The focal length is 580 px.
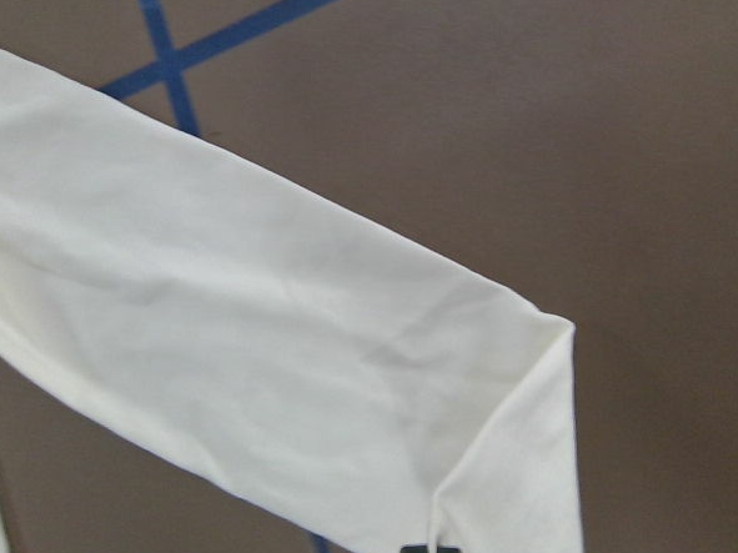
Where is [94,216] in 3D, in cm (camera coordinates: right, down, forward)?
(-13.0, -2.8, 27.6)

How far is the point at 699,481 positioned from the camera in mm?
212

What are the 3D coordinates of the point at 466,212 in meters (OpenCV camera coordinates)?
(0.039, -0.026, 0.233)

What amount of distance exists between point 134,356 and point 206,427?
4.8cm

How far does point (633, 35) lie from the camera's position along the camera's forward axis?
21.5cm

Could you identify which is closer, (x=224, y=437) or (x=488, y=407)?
(x=488, y=407)

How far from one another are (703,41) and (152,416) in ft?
0.901

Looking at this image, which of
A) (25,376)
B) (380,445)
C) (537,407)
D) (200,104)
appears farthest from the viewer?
(25,376)

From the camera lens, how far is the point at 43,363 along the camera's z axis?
0.921ft

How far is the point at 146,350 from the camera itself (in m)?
0.267

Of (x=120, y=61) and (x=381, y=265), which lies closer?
(x=381, y=265)

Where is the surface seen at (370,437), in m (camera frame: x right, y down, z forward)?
(0.001, 0.067, 0.241)

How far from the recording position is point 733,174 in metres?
0.208

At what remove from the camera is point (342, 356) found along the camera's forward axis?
24.4cm

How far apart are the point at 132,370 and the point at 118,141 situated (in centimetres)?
10.7

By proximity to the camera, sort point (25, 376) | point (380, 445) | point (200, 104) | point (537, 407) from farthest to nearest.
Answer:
point (25, 376) → point (200, 104) → point (380, 445) → point (537, 407)

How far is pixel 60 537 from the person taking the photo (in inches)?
11.22

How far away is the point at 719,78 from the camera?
0.682ft

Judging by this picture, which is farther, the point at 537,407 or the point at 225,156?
the point at 225,156

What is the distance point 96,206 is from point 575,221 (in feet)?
0.709

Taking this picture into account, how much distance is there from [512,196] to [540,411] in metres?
0.083

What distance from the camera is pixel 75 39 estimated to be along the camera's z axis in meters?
0.279

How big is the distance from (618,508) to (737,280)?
9.6cm
